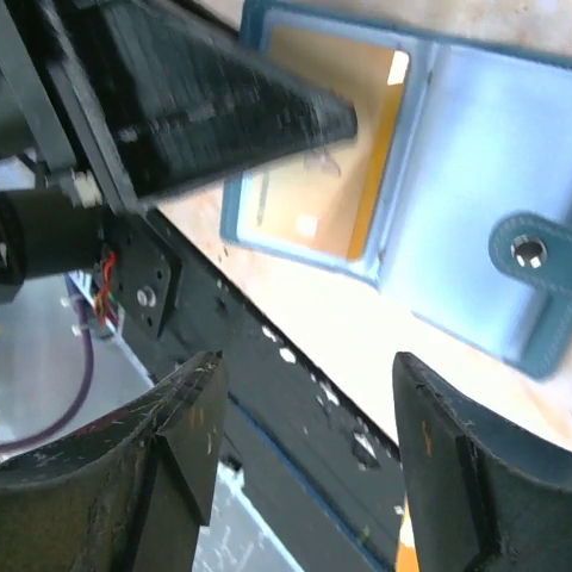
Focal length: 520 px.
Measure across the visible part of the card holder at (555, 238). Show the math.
Actual size ≈ 9.8 cm
Opposite edges: (414, 312), (467, 41)
Apparent size = √((467 − 414)² + (312 − 41)²) = 276 px
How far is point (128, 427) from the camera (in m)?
0.088
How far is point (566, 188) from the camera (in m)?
0.159
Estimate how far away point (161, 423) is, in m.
0.091
